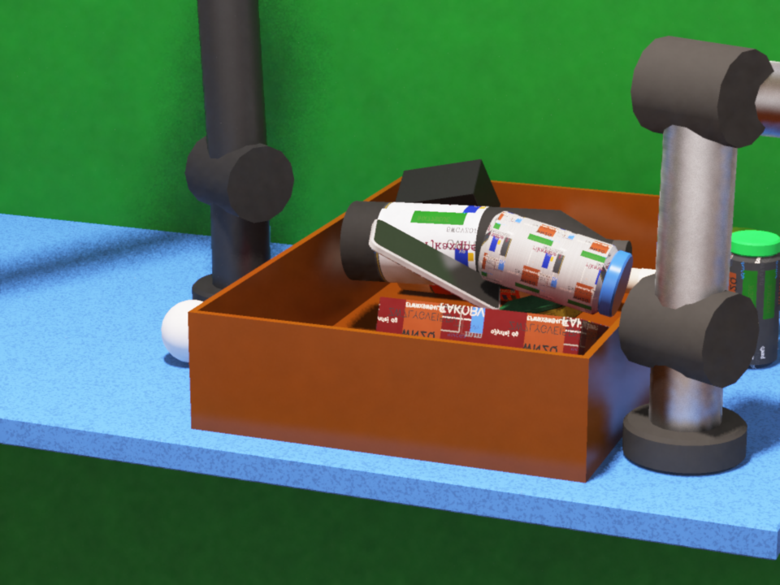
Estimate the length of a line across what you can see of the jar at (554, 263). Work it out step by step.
Real size ≈ 7.3 cm
Edges: (543, 298), (565, 230)
Apparent size = √((565 - 543)² + (298 - 230)²) = 71 px
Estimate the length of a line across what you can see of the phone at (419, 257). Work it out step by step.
Real size ≈ 15.1 cm
Edges: (371, 231), (499, 301)
Apparent size = √((499 - 371)² + (301 - 231)²) = 146 px
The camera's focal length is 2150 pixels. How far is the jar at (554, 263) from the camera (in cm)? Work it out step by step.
Depth = focal length · real size / apparent size = 2150 · 7.3 / 71 = 221.1 cm
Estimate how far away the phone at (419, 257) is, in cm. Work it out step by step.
Depth = focal length · real size / apparent size = 2150 · 15.1 / 146 = 222.4 cm
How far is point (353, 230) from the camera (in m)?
2.330
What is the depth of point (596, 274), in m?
2.153
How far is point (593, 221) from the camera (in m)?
2.523
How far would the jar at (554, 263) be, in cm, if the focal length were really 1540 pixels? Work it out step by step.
Depth = focal length · real size / apparent size = 1540 · 7.3 / 71 = 158.3 cm
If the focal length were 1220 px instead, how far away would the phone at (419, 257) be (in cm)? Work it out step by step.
Depth = focal length · real size / apparent size = 1220 · 15.1 / 146 = 126.2 cm
